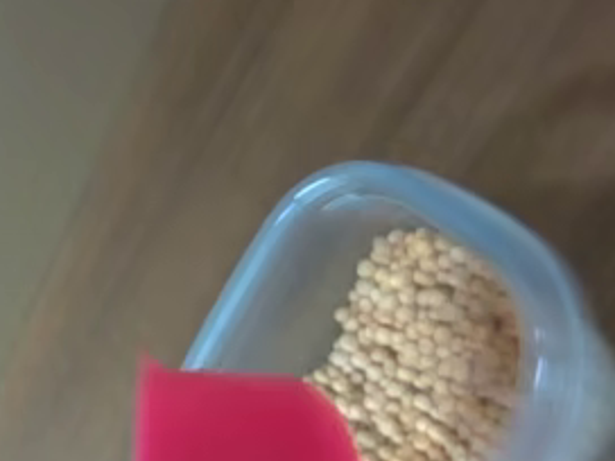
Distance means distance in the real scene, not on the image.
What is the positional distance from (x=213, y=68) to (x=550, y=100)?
8.92 inches

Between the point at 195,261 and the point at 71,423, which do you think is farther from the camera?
the point at 71,423

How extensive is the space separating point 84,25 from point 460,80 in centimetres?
27.3

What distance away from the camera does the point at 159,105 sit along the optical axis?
49.3 cm

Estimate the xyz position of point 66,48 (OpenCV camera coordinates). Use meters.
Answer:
(-0.159, -0.122, 0.475)

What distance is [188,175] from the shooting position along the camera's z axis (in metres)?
0.444

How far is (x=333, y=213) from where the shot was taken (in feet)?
0.819

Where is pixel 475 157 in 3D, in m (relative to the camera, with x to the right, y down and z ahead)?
(0.060, -0.027, 0.298)

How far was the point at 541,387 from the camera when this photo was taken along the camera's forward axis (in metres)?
0.176

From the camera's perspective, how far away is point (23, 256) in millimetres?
524

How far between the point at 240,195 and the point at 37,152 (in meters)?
0.183

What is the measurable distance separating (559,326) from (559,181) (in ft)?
0.340

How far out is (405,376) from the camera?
236mm

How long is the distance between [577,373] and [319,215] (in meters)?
0.100

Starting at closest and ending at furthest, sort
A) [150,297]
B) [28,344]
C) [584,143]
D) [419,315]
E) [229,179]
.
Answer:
[419,315], [584,143], [229,179], [150,297], [28,344]

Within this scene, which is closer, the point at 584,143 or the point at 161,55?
the point at 584,143

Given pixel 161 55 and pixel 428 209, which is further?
pixel 161 55

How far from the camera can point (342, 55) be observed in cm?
36.9

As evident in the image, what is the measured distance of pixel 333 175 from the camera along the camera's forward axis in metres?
0.237

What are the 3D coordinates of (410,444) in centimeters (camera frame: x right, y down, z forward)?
(3.0, 6.4, 22.6)

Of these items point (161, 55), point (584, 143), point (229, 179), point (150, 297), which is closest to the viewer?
point (584, 143)

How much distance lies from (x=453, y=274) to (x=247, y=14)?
25.8cm

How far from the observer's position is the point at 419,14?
33.9 cm
